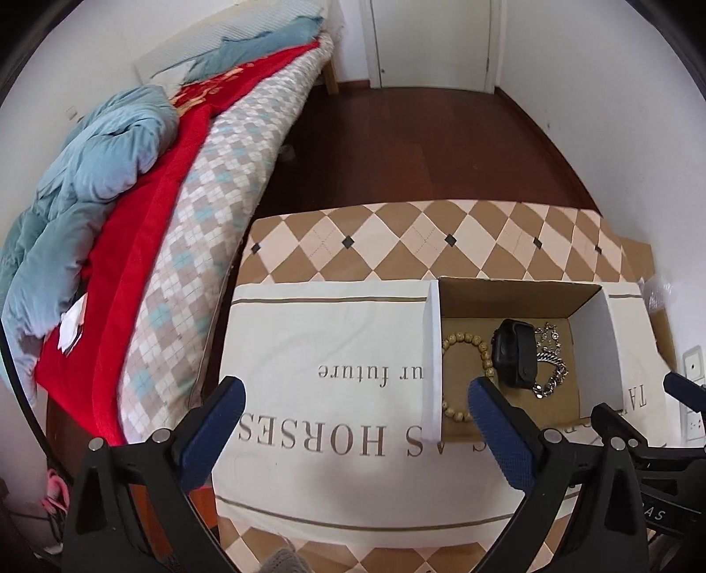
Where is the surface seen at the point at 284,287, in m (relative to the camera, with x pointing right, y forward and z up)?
(-0.079, 0.298, 0.014)

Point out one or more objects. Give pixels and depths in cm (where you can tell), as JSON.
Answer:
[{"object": "bed", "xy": [185, 246], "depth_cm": 33.8}, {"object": "bracelet", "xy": [459, 339]}]

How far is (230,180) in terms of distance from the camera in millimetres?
414

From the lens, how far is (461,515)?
17.0cm

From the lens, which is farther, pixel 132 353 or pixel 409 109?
pixel 409 109

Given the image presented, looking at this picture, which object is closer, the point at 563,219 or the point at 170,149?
the point at 563,219

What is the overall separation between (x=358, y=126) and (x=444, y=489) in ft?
4.993

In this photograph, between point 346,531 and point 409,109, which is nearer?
point 346,531

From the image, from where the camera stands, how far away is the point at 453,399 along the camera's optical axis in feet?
0.725

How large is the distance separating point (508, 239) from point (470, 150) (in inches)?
41.70

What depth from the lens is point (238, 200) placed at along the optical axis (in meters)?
0.408

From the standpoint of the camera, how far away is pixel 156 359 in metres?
0.264

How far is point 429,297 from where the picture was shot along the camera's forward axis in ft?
0.673

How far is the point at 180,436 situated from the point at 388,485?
197 millimetres

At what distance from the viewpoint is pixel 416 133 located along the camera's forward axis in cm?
115.6

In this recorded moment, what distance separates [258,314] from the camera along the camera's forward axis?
28.7 centimetres

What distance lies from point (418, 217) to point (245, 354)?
0.257m

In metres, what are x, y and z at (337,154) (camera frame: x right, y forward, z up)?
(-0.082, 1.128, 0.667)
